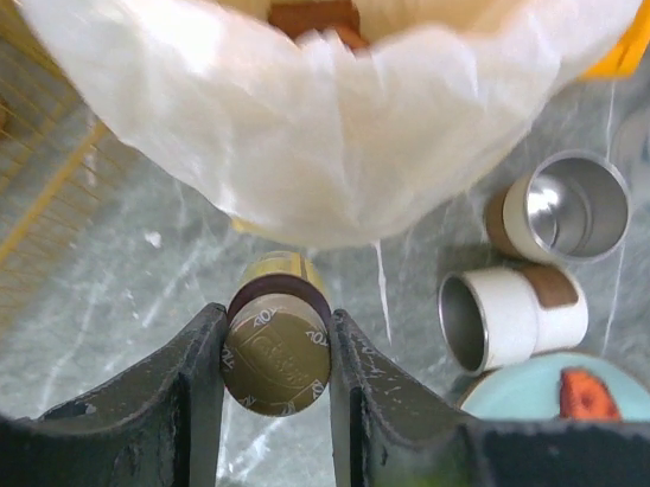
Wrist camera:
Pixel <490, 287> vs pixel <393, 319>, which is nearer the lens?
pixel <490, 287>
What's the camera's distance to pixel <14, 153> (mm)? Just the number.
398
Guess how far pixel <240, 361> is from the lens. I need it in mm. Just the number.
131
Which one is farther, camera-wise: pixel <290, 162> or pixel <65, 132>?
pixel <65, 132>
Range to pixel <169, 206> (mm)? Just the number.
408
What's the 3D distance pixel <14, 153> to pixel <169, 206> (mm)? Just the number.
130
